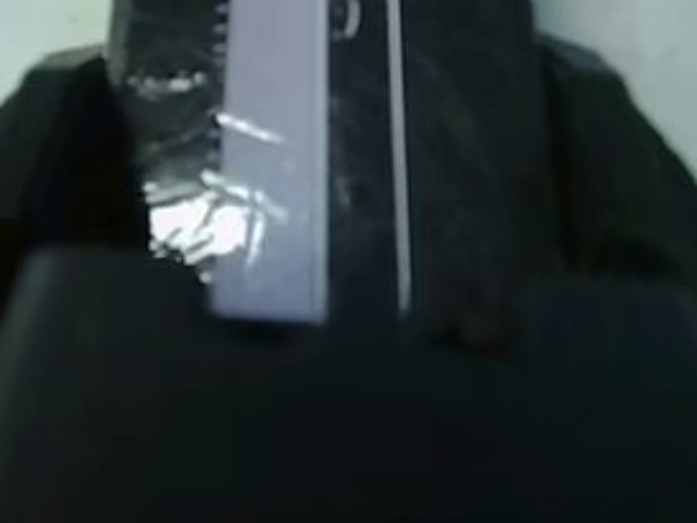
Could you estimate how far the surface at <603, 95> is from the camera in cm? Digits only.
8.8
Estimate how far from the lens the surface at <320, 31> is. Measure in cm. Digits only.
8.8
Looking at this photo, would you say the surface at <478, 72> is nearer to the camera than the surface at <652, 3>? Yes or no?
yes
